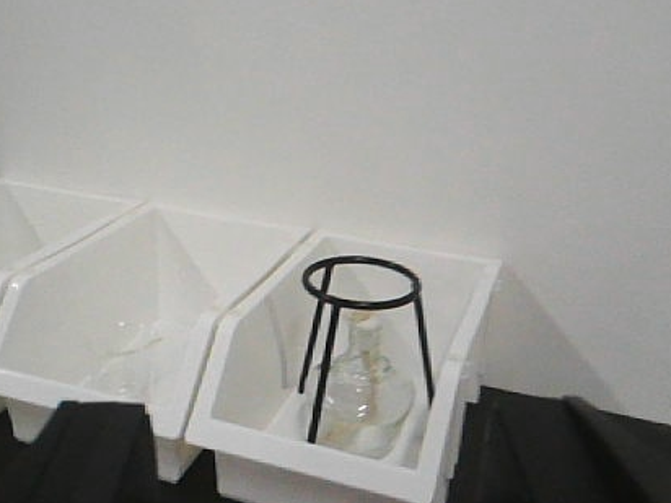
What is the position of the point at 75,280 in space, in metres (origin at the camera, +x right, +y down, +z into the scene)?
(-0.195, 0.022, 0.604)

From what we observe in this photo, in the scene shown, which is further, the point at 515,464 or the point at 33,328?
the point at 33,328

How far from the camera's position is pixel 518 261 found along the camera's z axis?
63.5 centimetres

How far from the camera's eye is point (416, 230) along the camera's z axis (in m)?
0.652

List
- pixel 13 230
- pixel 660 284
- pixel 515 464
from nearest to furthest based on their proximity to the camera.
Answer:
pixel 515 464
pixel 660 284
pixel 13 230

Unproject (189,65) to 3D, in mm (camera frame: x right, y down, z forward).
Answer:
(-120, -154, 663)

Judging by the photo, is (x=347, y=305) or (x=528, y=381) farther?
(x=528, y=381)

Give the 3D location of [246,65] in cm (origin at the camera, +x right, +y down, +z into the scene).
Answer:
(-7.2, -15.0, 64.8)

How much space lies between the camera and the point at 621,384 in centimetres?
64.3

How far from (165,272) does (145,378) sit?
118mm

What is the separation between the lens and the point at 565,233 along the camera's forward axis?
616mm

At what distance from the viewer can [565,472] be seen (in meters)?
0.096

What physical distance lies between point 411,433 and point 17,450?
0.902 ft

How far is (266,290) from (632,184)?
274 mm

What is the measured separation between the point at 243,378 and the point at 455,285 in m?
0.196

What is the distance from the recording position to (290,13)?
62.3 cm

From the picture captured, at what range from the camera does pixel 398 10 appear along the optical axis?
0.597m

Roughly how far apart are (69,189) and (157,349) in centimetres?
18.6

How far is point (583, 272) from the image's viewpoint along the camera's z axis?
62.2 cm

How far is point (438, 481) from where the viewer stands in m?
0.467

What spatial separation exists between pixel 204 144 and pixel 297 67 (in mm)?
109

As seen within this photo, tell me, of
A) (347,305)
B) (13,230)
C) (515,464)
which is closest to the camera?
(515,464)

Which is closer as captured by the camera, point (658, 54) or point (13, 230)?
point (658, 54)
